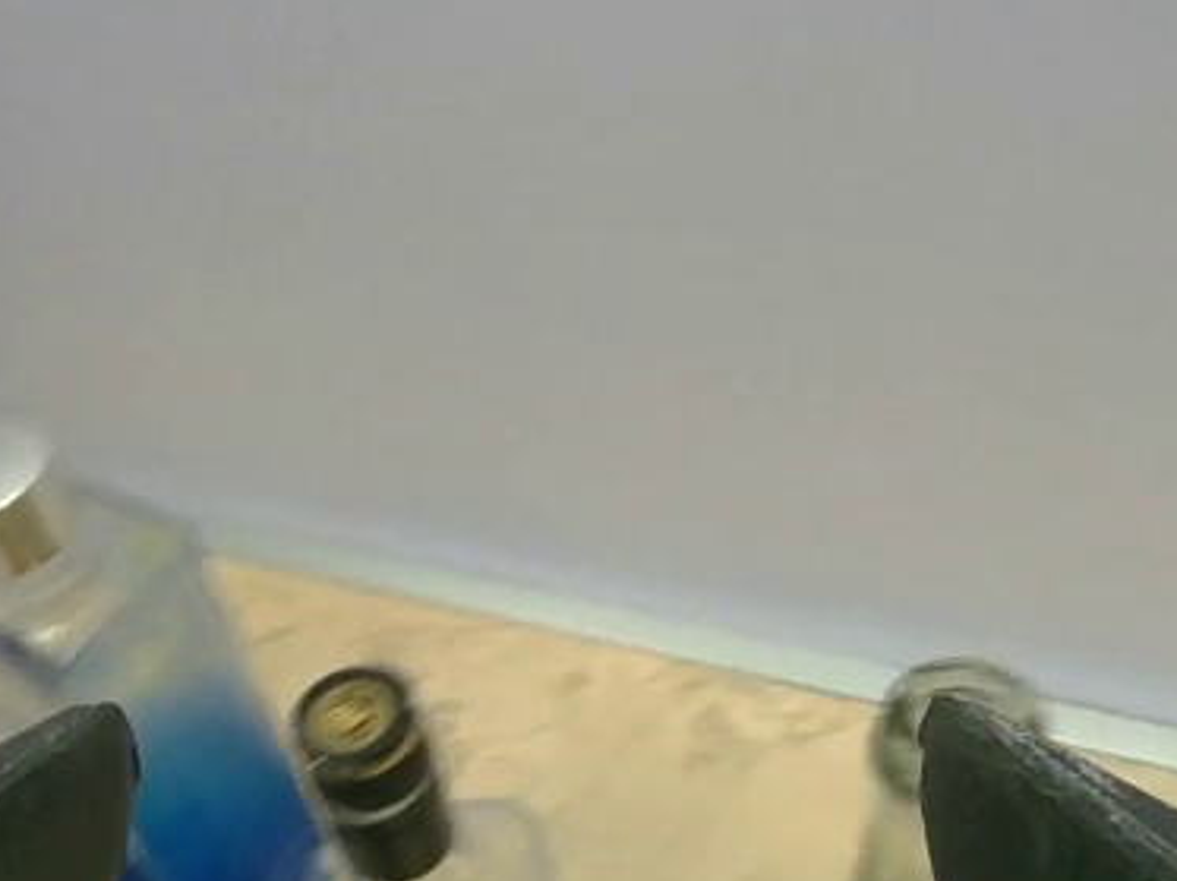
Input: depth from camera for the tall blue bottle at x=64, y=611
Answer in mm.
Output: About 331 millimeters.
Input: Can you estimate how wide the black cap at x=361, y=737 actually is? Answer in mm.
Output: That'd be about 26 millimeters.
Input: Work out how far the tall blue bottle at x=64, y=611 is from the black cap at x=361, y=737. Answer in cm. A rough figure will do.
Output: They're about 9 centimeters apart.
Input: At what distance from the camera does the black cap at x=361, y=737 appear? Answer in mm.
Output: That's 294 millimeters.
